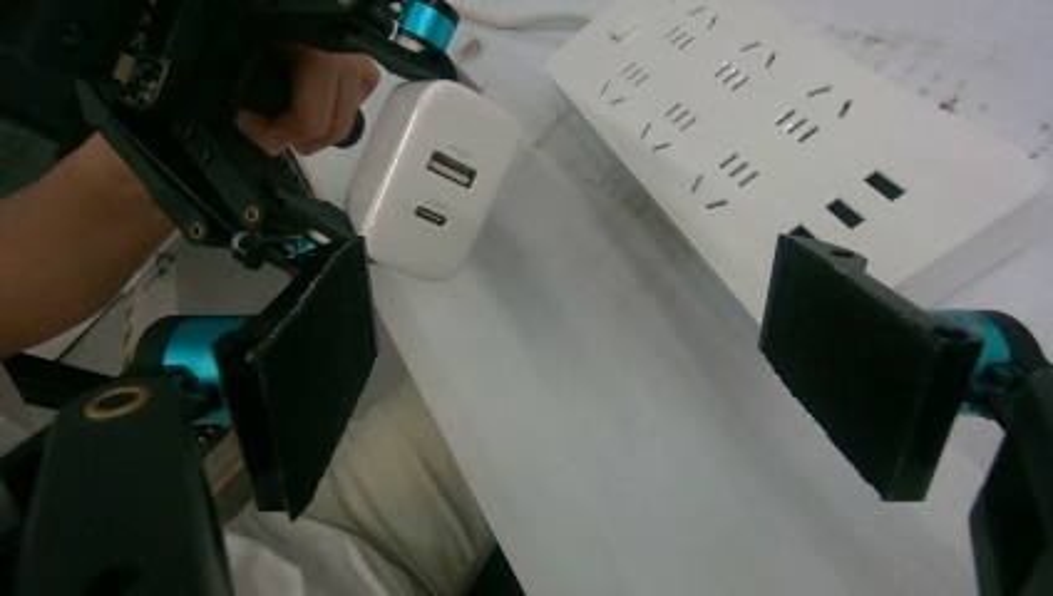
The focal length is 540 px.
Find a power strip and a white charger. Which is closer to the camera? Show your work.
Power strip: pixel (795, 137), depth ≈ 19.5 cm
White charger: pixel (428, 175), depth ≈ 13.8 cm
Compare the depths: 13.8 < 19.5
Closer to the camera: white charger
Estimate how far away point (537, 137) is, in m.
0.32
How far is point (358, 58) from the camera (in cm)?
24.2
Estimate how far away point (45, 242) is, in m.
0.30
